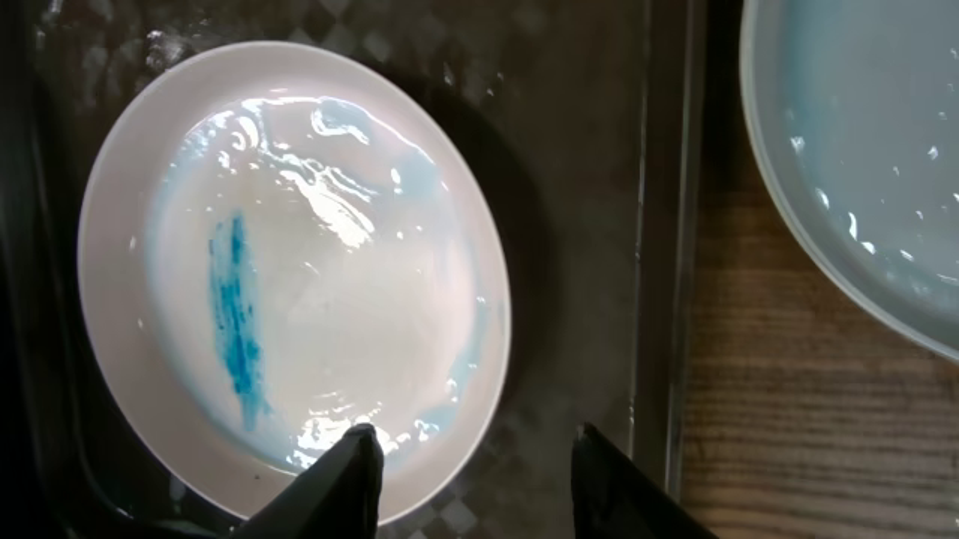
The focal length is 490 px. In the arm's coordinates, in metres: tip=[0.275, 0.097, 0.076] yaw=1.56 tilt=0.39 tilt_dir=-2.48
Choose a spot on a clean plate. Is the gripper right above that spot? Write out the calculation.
Clean plate: pixel (869, 166)
Spot straight below the gripper: (535, 334)
Offset right in the image: about 0.095 m
Offset up in the image: about 0.058 m
Image right, in the arm's axes = (cos(yaw), sin(yaw)) = (cos(1.56), sin(1.56)) = (0.011, 1.000)
Image up, in the arm's axes = (-sin(yaw), cos(yaw)) = (-1.000, 0.011)
Move = offset right * image right + offset up * image up = 0.095 * (0.011, 1.000) + 0.058 * (-1.000, 0.011) = (-0.057, 0.096) m
New position = tip + move = (0.275, 0.097) + (-0.057, 0.096) = (0.218, 0.193) m
Length of the move = sqrt((-0.057)^2 + 0.096^2) = 0.112 m
Lined up (within 0.02 m)? 0.112 >= 0.02, so no
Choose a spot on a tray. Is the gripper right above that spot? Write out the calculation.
Tray: pixel (600, 225)
Spot straight below the gripper: (535, 334)
Offset right in the image: about 0.022 m
Offset up in the image: about 0.040 m
Image right, in the arm's axes = (cos(yaw), sin(yaw)) = (cos(1.56), sin(1.56)) = (0.011, 1.000)
Image up, in the arm's axes = (-sin(yaw), cos(yaw)) = (-1.000, 0.011)
Move = offset right * image right + offset up * image up = 0.022 * (0.011, 1.000) + 0.040 * (-1.000, 0.011) = (-0.040, 0.022) m
New position = tip + move = (0.275, 0.097) + (-0.040, 0.022) = (0.235, 0.119) m
Length of the move = sqrt((-0.040)^2 + 0.022^2) = 0.046 m
Lined up (within 0.02 m)? 0.046 >= 0.02, so no
